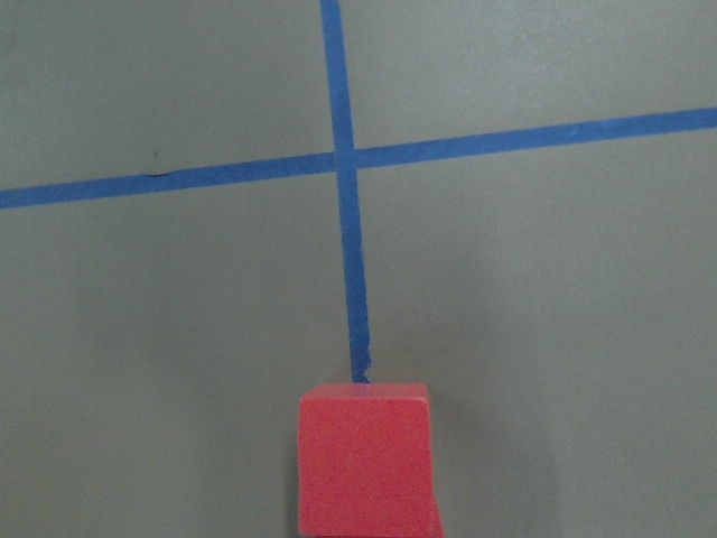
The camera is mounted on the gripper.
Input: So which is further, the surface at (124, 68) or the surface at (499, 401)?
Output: The more distant is the surface at (124, 68).
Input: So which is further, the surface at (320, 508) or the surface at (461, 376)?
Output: The more distant is the surface at (461, 376).
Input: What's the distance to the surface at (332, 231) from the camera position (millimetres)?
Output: 252 mm.
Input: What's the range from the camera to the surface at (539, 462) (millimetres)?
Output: 232 mm from the camera.
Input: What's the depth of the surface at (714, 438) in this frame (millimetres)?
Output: The surface at (714, 438) sits about 226 mm away.
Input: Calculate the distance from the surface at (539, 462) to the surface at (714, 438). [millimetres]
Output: roughly 76 mm
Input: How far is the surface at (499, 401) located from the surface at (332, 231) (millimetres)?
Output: Best guess: 112 mm.
